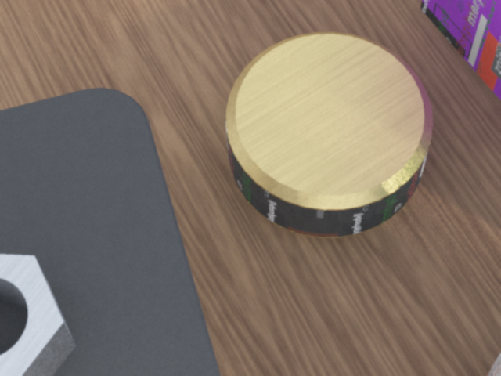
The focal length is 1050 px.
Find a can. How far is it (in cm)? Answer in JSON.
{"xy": [328, 134], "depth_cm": 42.4}
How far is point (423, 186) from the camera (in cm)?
45.2
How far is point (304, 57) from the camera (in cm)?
44.2
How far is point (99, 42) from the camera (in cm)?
49.0
